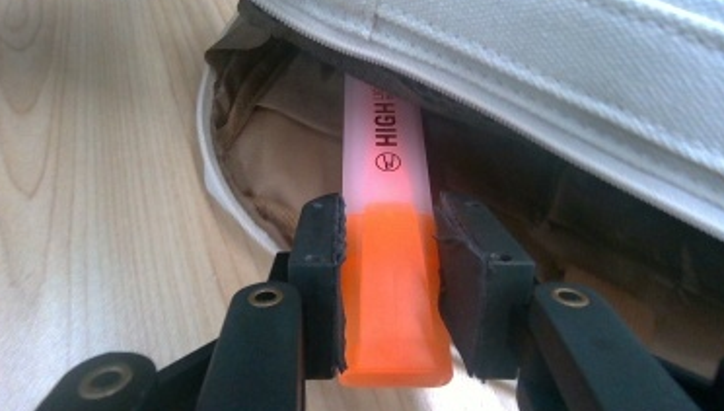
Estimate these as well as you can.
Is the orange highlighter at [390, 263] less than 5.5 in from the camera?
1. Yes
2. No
1. Yes
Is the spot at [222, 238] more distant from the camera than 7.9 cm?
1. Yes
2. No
1. Yes
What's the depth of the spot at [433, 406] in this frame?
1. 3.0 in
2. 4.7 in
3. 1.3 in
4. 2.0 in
2. 4.7 in
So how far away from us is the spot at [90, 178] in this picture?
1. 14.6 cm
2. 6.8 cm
1. 14.6 cm
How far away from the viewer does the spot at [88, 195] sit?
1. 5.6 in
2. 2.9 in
1. 5.6 in
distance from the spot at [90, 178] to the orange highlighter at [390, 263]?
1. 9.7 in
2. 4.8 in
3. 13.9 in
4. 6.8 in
2. 4.8 in
